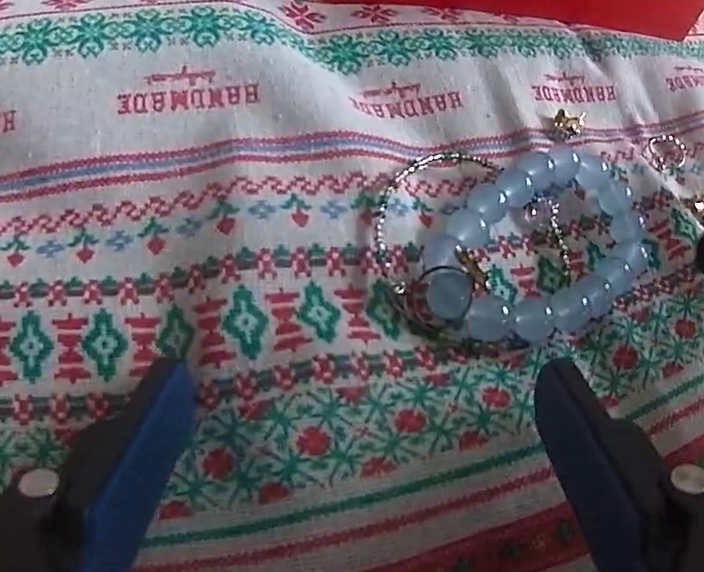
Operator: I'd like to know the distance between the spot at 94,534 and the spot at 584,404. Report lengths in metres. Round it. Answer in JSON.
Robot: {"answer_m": 0.08}
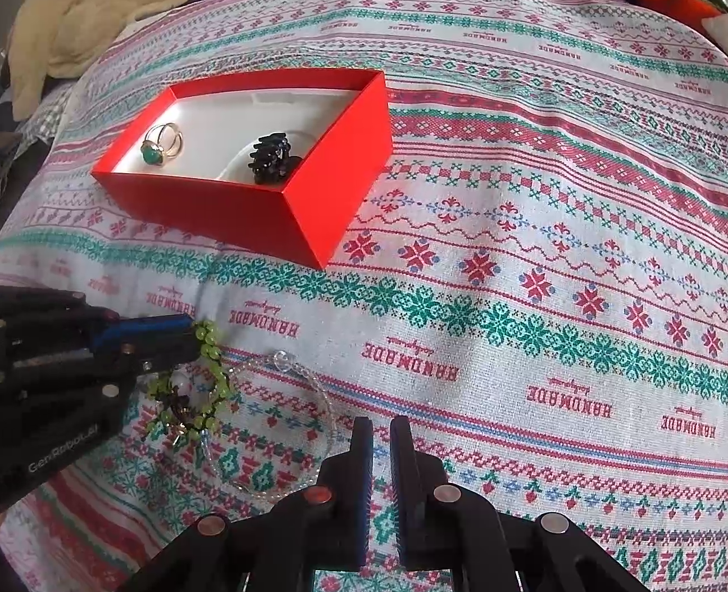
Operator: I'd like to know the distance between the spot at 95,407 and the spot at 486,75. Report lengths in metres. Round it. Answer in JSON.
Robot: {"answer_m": 0.31}
